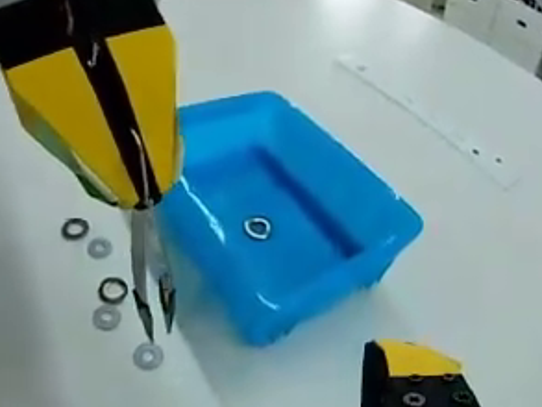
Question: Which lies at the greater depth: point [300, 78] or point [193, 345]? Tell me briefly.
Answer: Of point [300, 78] and point [193, 345], the one sitting further away is point [300, 78].

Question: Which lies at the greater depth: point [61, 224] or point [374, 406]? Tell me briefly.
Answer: Of point [61, 224] and point [374, 406], the one sitting further away is point [61, 224].

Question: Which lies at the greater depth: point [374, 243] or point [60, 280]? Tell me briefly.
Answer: Of point [374, 243] and point [60, 280], the one sitting further away is point [374, 243].

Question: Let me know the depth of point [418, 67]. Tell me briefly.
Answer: The distance from the camera to point [418, 67] is 0.582m.

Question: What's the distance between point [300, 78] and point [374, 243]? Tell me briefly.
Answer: The straight-line distance between point [300, 78] and point [374, 243] is 0.273m.

